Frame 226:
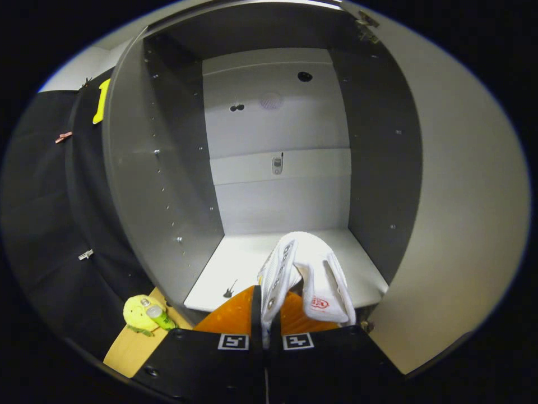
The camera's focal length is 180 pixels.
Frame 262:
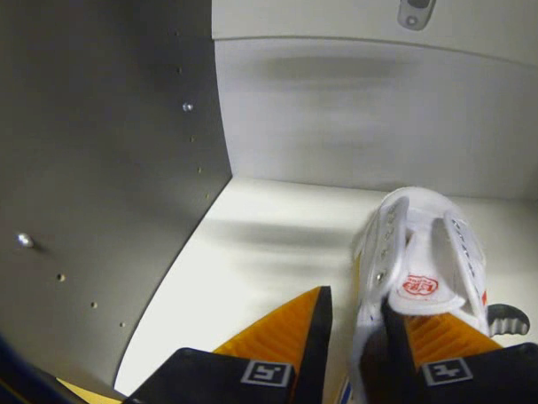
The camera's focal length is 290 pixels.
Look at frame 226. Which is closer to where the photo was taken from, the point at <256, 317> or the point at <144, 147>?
The point at <256, 317>.
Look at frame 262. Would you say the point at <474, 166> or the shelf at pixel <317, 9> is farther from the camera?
The point at <474, 166>.
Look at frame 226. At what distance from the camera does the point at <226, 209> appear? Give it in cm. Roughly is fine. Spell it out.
Forty-nine centimetres.
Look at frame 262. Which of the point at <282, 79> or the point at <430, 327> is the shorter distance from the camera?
The point at <430, 327>.
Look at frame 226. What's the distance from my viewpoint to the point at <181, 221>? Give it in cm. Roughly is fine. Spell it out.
Twenty-nine centimetres.
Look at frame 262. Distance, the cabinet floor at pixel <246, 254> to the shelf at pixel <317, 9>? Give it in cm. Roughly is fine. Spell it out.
Twenty-two centimetres.
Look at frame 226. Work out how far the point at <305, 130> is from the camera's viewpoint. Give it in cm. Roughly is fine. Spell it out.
Forty centimetres.
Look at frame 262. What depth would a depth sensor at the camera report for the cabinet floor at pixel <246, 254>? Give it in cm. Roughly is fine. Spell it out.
Twenty-three centimetres.
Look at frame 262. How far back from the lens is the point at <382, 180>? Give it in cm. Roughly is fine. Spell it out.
Twenty-six centimetres.
